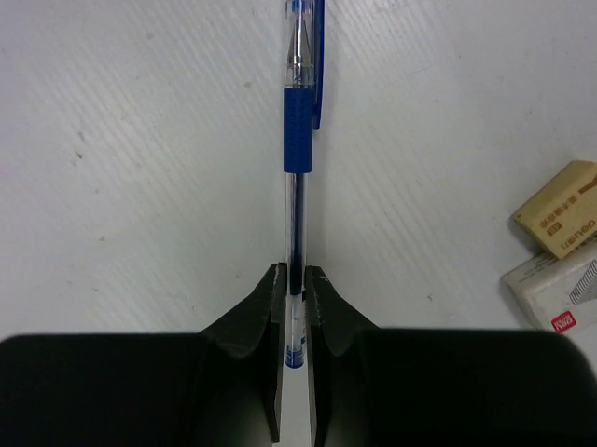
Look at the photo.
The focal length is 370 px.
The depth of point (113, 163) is 15 cm.
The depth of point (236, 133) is 14 cm.
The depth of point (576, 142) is 14 cm.
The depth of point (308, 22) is 12 cm.
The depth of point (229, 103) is 14 cm.
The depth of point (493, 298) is 16 cm.
